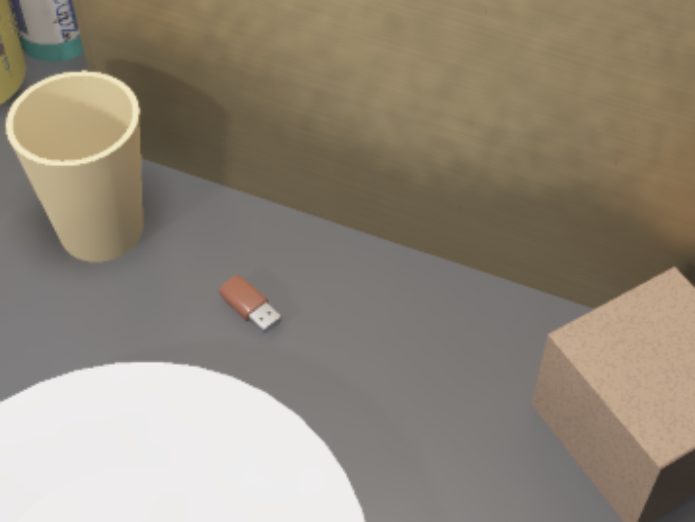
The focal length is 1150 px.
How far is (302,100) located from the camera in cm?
57.1

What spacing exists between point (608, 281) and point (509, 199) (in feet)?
0.224

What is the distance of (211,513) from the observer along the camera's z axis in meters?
0.531

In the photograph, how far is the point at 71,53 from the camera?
28.16 inches

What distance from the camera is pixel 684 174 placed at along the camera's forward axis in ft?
1.660

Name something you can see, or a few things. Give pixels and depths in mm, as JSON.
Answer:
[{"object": "box", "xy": [657, 396], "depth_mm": 500}, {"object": "cup", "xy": [92, 186], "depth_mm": 563}]

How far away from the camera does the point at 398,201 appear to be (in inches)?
23.69

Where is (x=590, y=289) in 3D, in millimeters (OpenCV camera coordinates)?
(125, 14, 593)

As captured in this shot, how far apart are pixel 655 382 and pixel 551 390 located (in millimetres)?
54

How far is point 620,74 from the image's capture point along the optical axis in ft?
1.567

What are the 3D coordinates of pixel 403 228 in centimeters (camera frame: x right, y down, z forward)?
(3.0, -1.7, 61.8)

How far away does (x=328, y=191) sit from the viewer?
2.034 feet

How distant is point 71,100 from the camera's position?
59.3 centimetres
